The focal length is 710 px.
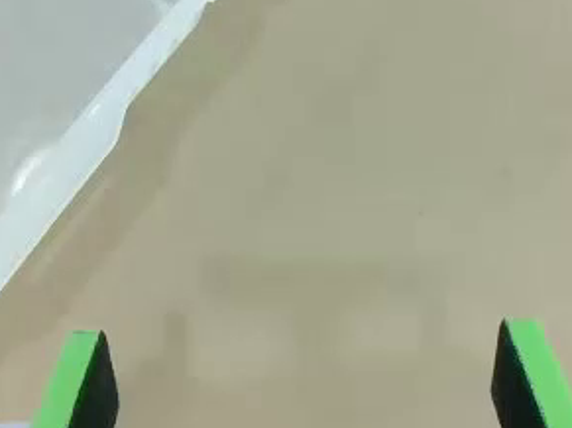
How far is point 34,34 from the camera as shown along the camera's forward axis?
0.823ft

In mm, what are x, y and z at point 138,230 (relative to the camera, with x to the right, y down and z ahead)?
(-54, 7, 257)

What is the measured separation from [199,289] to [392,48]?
0.119 metres

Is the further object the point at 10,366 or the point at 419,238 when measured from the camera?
the point at 419,238

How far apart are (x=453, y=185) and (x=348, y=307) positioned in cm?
6.2

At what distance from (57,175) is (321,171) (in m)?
0.112

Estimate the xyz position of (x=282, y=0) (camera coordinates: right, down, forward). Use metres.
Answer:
(-0.002, -0.082, 0.267)

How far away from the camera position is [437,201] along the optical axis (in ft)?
0.896

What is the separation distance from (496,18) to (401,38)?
0.044 metres

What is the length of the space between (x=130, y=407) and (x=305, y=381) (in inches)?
2.57

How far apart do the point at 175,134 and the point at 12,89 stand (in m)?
0.064

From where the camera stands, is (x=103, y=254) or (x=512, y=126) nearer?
(x=103, y=254)

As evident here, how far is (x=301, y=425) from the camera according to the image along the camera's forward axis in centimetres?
26.2

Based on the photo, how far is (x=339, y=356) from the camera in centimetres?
26.5

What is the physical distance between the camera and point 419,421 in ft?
0.882

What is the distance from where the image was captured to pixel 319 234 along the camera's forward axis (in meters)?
0.266

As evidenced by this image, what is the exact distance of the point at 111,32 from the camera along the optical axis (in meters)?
0.255

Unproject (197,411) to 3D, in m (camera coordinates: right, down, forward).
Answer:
(-0.032, 0.073, 0.257)

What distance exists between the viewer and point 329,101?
26.8cm

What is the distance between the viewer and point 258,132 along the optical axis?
264mm
